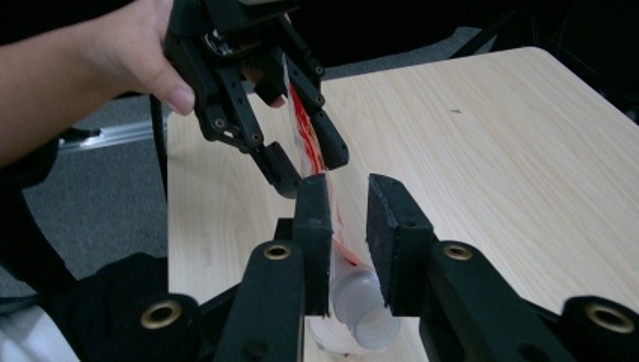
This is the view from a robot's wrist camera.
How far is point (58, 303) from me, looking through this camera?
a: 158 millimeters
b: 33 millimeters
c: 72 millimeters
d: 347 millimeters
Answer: d: 347 millimeters
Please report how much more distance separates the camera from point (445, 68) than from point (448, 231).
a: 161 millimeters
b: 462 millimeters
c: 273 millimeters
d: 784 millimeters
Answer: a: 161 millimeters
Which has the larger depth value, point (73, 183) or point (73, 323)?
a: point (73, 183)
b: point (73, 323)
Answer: a: point (73, 183)
